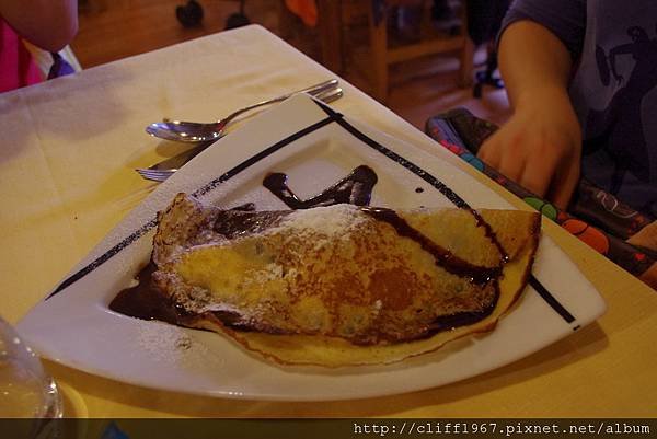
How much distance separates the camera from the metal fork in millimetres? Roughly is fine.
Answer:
534 mm from the camera.
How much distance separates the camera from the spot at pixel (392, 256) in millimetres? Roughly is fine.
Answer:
410 mm from the camera.
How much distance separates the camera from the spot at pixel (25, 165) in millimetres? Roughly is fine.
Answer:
535 mm from the camera.
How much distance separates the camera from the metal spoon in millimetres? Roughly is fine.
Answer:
557 mm from the camera.
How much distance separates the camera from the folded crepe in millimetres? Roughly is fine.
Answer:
399 mm from the camera.
